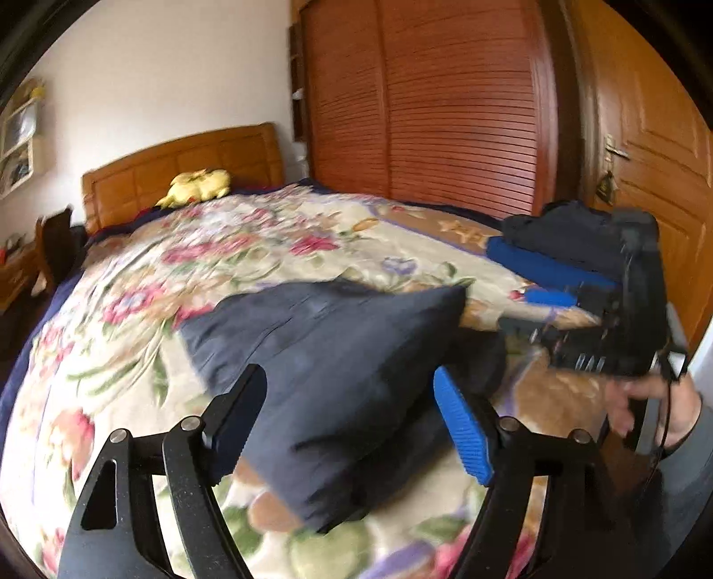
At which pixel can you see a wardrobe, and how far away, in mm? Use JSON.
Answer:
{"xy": [428, 98], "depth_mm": 757}

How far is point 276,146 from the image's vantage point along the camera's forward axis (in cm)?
166.8

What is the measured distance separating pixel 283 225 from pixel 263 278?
15.95 inches

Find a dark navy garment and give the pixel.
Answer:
[330,356]

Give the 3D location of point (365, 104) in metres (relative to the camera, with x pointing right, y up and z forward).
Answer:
(0.068, 0.884, 1.017)

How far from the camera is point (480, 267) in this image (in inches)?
20.74

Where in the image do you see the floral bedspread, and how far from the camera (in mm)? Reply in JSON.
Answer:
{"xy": [223, 250], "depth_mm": 765}

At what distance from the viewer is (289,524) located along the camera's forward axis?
0.17 m

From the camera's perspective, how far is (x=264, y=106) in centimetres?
153.6

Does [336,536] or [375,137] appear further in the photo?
[375,137]

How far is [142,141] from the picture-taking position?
1155 millimetres

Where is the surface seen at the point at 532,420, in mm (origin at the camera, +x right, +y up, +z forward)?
(187, -122, 219)

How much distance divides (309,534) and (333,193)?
1.43 meters

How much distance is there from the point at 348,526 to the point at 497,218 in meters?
0.87

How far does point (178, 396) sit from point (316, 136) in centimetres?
157.4

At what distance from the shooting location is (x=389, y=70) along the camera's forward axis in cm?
81.5

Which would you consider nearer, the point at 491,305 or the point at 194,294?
the point at 491,305

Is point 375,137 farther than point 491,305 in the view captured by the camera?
Yes

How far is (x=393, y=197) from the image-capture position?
43.93 inches

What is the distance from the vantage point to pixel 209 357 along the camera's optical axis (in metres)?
0.28
